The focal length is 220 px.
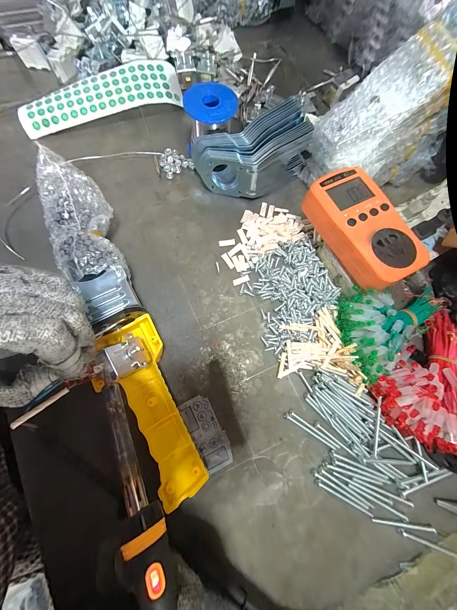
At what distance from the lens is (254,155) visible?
0.830 ft

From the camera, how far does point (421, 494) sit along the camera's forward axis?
0.706ft

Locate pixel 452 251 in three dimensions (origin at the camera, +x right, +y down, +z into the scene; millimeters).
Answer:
(268, -64, 268)

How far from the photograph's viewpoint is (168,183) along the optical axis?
0.977 feet

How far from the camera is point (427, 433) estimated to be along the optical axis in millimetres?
209

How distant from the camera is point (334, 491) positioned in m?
0.211

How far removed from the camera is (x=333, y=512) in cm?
20.8

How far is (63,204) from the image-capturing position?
0.704 ft

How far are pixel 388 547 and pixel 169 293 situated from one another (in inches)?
12.63

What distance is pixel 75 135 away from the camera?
31.1 cm

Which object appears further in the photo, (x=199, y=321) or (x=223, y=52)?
(x=223, y=52)

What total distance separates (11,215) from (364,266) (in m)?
0.406

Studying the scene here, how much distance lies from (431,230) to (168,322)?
308 millimetres

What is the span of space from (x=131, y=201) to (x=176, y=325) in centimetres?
17.3

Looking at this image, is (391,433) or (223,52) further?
(223,52)

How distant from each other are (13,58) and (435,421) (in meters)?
0.701

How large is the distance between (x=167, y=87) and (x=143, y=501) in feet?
1.526

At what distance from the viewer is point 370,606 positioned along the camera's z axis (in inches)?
7.52

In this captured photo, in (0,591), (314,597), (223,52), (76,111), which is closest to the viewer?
(0,591)

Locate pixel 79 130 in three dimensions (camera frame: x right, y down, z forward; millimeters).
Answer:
(-207, -241, 309)

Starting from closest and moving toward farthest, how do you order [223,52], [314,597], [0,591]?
1. [0,591]
2. [314,597]
3. [223,52]

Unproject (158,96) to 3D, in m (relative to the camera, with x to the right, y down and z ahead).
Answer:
(-0.097, -0.287, 0.309)
